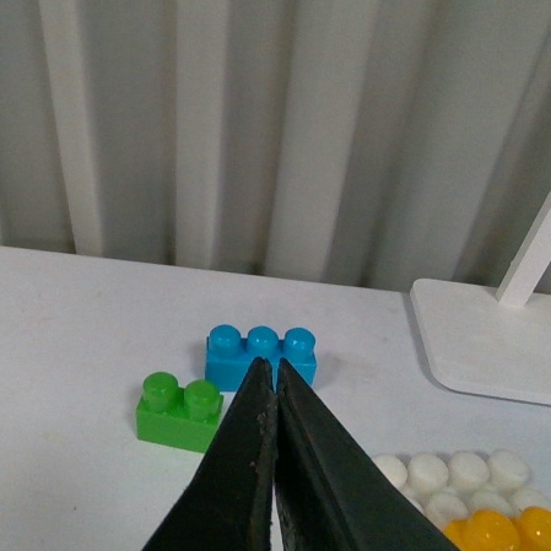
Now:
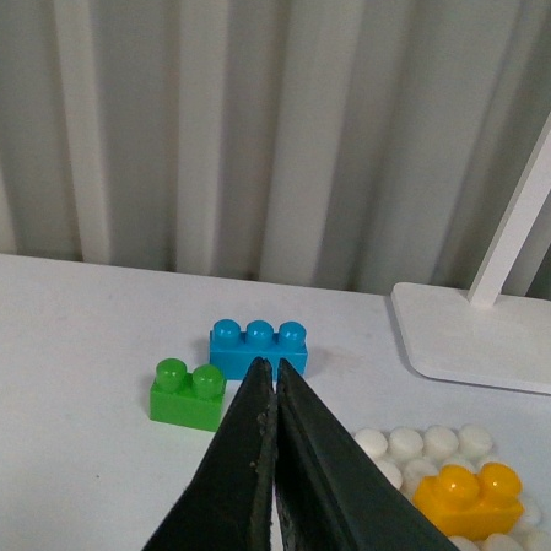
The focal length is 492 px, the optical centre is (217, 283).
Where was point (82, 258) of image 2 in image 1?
[74, 247]
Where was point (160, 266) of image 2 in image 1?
[157, 257]
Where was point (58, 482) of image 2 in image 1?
[29, 514]
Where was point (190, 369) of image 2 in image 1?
[183, 384]
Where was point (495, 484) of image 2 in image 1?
[538, 533]
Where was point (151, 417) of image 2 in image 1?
[138, 437]
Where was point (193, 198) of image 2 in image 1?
[192, 184]
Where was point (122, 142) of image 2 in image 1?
[113, 122]
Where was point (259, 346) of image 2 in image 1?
[261, 356]
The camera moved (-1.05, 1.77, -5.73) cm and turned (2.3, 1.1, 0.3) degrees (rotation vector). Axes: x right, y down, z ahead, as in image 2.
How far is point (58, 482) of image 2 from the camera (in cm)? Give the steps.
In image 1: (29, 514)
Lens distortion: small
Without the rotation = (29, 514) rotated by (-2.3, -1.1, -0.3) degrees = (15, 542)
Parallax in y = 542 - 482 = 60 px
Pixels from centre = 542 - 283 = 259 px
Depth = (focal length * move down - pixels from centre * move ahead) / parallax = (492 * 1.77 - 259 * (-5.73)) / 60 = (870.84 - (-1484.07)) / 60 = 2354.91 / 60 = 39.2 cm
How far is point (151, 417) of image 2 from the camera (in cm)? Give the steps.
In image 1: (138, 437)
Lens distortion: small
Without the rotation = (138, 437) rotated by (-2.3, -1.1, -0.3) degrees = (128, 460)
Parallax in y = 460 - 417 = 43 px
Pixels from centre = 460 - 283 = 177 px
Depth = (focal length * move down - pixels from centre * move ahead) / parallax = (492 * 1.77 - 177 * (-5.73)) / 43 = (870.84 - (-1014.21)) / 43 = 1885.05 / 43 = 43.8 cm
